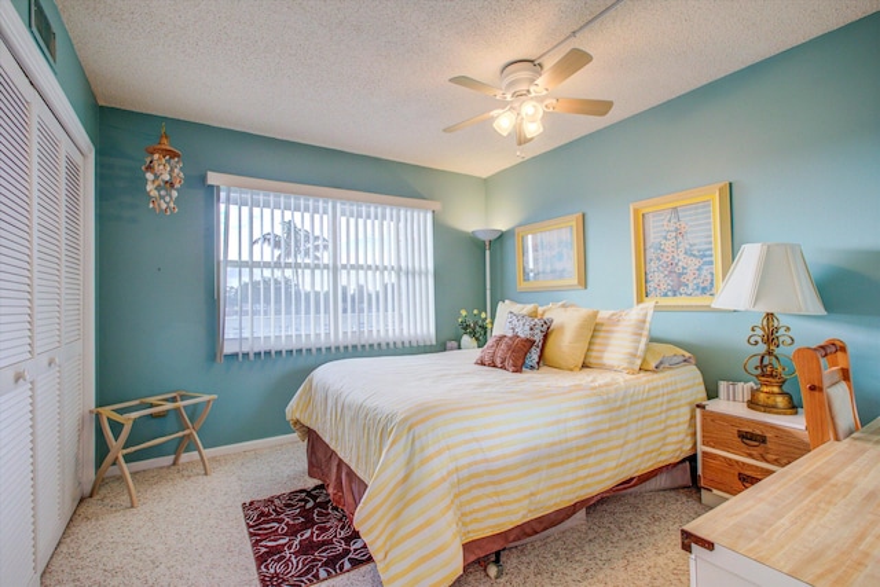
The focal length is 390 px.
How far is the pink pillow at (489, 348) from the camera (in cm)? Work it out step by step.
Endpoints: (496, 335), (486, 366)
True span ~ 23.2 cm
Apparent span = sqrt((496 - 486)**2 + (366 - 335)**2) = 33 px
Distance from the camera = focal length * true span / apparent span = 390 * 23.2 / 33 = 274.2 cm
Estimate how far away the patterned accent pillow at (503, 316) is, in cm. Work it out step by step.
Endpoints: (494, 315), (536, 315)
True span ~ 34.5 cm
Apparent span = 536 - 494 = 42 px
Distance from the camera = focal length * true span / apparent span = 390 * 34.5 / 42 = 320.4 cm
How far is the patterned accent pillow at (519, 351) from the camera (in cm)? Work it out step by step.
Endpoints: (518, 335), (518, 372)
True span ~ 24.0 cm
Apparent span = 372 - 335 = 37 px
Distance from the camera = focal length * true span / apparent span = 390 * 24.0 / 37 = 253.0 cm
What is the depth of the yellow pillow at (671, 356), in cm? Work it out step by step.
Endpoints: (642, 359), (695, 359)
True span ~ 33.9 cm
Apparent span = 695 - 642 = 53 px
Distance from the camera = focal length * true span / apparent span = 390 * 33.9 / 53 = 249.5 cm
